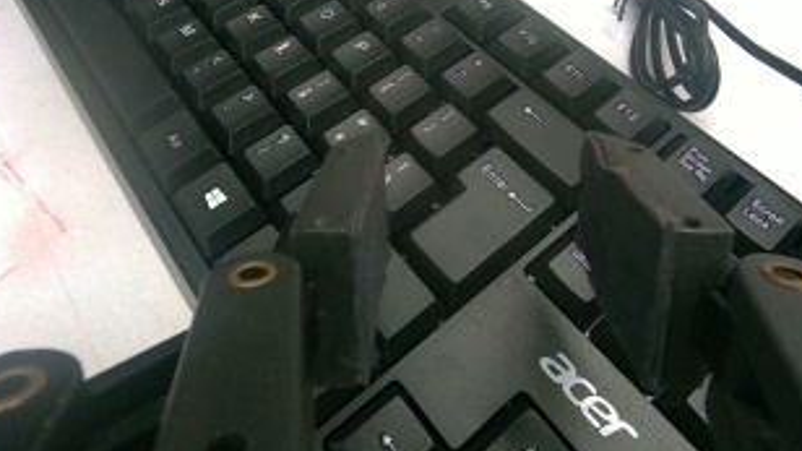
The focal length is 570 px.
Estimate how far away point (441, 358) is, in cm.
12.2
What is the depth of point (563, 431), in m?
0.114
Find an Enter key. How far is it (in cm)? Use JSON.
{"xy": [496, 202], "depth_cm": 13.9}
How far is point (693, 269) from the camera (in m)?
0.072
